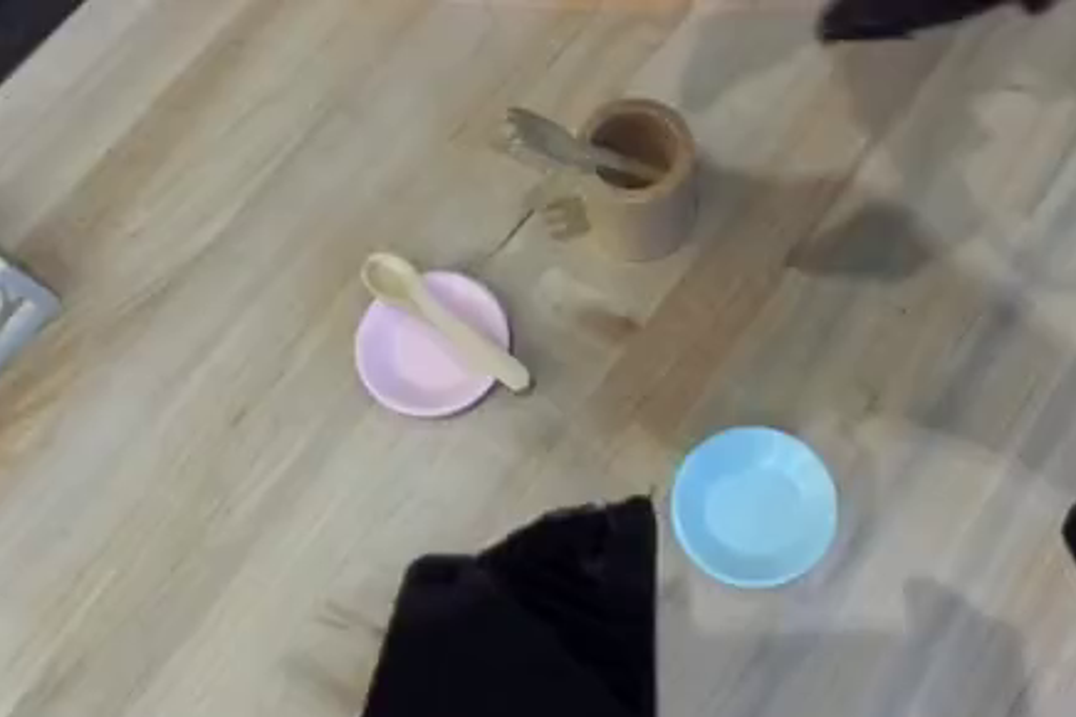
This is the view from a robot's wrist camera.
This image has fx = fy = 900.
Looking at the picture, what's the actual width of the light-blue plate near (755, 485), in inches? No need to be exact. 3 inches
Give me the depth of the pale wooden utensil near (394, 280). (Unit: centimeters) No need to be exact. 47 centimeters
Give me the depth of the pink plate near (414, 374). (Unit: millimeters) 464 millimeters
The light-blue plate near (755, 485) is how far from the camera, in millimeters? 439 millimeters
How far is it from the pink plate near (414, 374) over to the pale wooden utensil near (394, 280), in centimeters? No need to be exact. 5 centimeters
